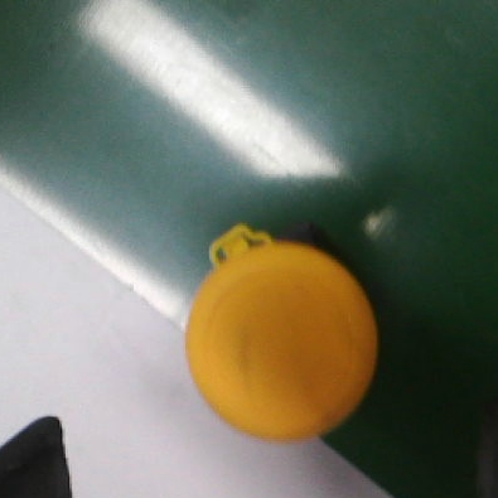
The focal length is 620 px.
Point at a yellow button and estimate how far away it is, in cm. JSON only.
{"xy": [280, 328], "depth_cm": 11.3}
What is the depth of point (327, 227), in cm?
18.8
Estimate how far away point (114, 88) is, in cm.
18.9
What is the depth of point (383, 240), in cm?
18.7
